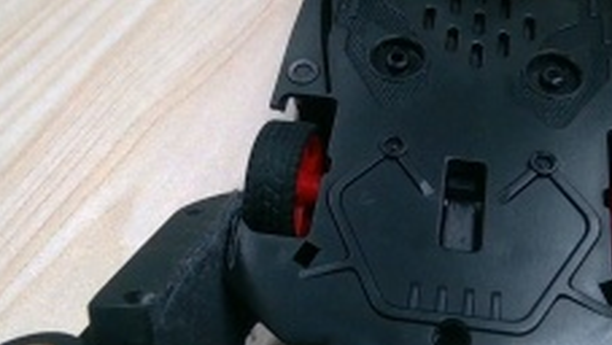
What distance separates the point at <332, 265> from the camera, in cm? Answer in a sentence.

Looking through the camera, the point at <332, 265> is about 7.6 cm away.

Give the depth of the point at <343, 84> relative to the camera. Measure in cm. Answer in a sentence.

The distance between the lens and the point at <343, 84> is 9.0 cm.

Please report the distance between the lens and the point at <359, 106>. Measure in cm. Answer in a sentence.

In camera coordinates, the point at <359, 106> has a depth of 8.7 cm.

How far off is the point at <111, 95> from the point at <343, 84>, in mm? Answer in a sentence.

The vector from the point at <343, 84> to the point at <111, 95> has a length of 83 mm.

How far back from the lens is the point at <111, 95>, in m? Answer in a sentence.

In camera coordinates, the point at <111, 95> has a depth of 0.154 m.

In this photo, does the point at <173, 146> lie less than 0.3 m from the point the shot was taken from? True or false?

true

